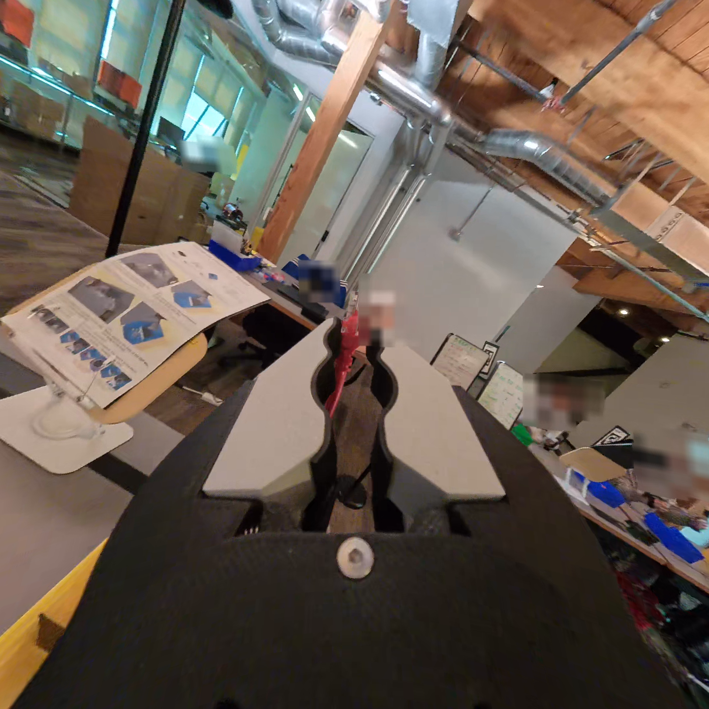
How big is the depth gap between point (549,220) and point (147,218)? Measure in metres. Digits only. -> 0.82
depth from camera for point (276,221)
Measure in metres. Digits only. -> 2.66
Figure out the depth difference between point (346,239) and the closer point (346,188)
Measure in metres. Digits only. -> 0.60
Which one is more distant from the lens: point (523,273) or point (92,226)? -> point (523,273)
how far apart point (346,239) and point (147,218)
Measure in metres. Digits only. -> 2.42
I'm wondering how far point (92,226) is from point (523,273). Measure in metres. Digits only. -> 5.25
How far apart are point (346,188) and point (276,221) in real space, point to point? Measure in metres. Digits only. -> 1.54
